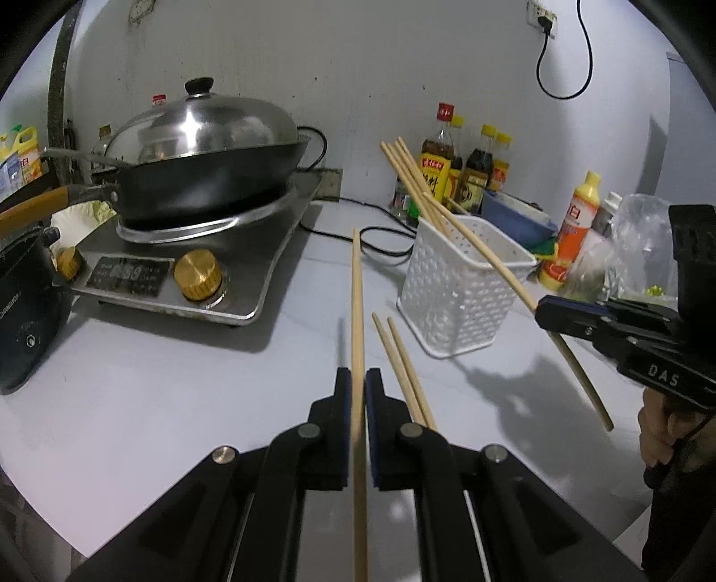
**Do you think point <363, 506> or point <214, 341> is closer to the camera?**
point <363, 506>

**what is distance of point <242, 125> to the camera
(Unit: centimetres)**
23.9

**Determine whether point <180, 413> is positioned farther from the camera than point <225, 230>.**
No.

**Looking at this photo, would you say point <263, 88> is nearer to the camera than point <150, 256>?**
No.

